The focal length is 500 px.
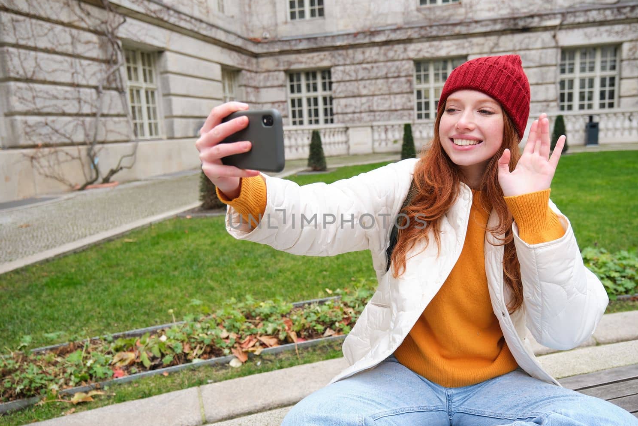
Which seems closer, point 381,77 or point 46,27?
point 46,27

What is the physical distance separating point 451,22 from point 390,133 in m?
4.57

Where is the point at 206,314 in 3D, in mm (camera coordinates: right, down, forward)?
(-808, 735, 3584)

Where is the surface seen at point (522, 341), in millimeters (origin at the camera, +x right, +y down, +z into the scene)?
(728, 459, 1762)

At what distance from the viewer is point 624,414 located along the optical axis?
1470 millimetres

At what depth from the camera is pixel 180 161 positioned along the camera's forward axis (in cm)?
1498

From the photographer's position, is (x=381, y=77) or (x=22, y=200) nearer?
(x=22, y=200)

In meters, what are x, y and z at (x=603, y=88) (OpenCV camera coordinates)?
(10.54, -4.59, 18.25)

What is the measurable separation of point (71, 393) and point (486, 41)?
1833 cm

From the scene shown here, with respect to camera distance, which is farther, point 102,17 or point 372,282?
point 102,17

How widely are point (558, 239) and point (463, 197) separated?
39cm

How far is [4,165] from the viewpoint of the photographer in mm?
9406

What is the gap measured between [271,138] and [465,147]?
87cm

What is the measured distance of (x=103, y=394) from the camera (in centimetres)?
272

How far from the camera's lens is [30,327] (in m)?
3.73

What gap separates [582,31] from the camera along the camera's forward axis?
17.2 metres

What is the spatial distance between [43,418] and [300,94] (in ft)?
62.0

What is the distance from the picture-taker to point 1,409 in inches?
103

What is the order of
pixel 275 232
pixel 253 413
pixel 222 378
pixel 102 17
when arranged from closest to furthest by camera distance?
pixel 275 232 < pixel 253 413 < pixel 222 378 < pixel 102 17

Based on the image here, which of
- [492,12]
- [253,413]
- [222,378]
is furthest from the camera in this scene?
[492,12]

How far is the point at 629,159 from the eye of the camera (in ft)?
38.5

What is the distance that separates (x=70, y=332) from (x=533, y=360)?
3.19 metres

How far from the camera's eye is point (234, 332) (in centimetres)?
327
